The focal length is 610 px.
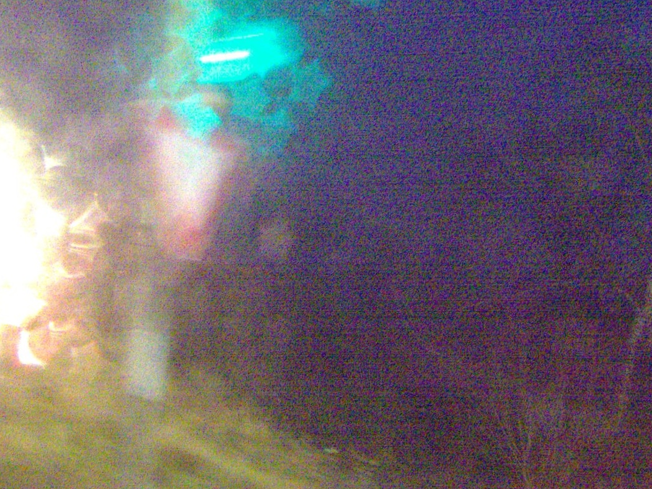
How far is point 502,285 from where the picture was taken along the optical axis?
1236 inches

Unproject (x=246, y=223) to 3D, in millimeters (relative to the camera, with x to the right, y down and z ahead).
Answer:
(-452, -112, 3420)

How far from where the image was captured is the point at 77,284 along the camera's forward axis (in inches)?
737

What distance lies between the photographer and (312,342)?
2871cm

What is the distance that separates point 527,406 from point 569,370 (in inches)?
71.9

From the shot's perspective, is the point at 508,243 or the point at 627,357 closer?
the point at 627,357

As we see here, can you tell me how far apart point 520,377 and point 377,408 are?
670cm

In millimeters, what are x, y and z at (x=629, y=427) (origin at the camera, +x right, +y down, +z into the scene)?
(9697, 5707, 20651)

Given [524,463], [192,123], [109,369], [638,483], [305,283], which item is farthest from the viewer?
[305,283]

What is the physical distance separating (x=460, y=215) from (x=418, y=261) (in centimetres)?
384

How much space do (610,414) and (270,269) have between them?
902 inches

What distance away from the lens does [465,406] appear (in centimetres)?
2405

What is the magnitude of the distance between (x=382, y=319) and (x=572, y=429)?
48.0 feet

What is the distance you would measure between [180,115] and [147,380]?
6131 mm

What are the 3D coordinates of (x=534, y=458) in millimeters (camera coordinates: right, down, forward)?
(6859, 6866, 20797)

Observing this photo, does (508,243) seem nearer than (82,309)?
No

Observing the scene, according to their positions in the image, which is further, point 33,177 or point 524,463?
point 33,177

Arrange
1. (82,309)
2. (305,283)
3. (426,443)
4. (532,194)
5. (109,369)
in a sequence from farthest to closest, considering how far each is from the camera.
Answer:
(305,283), (532,194), (426,443), (82,309), (109,369)

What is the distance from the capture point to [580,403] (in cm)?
2023

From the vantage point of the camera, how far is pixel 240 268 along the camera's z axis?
3397 mm

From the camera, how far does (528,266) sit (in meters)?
30.5

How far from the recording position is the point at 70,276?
19.9 m

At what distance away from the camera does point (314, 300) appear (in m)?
36.1
